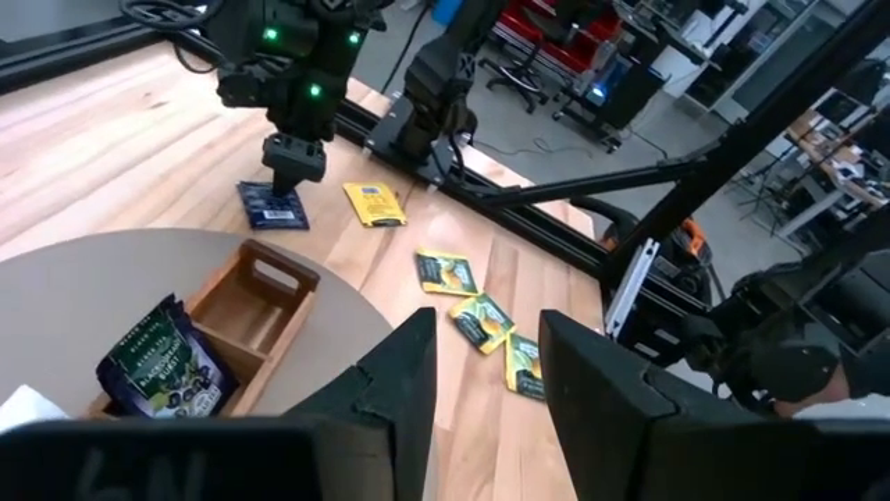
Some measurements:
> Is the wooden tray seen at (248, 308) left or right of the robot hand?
Left.
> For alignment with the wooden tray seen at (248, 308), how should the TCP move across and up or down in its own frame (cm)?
18.6 centimeters left, then 12.2 centimeters down.
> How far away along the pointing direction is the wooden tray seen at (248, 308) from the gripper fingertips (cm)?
25.5 centimeters.
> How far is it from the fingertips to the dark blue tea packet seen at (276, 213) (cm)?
43.2 centimeters.
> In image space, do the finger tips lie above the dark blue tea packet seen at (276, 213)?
No.
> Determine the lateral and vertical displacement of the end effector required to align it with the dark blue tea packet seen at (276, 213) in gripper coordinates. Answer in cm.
19.9 centimeters left, then 6.9 centimeters down.
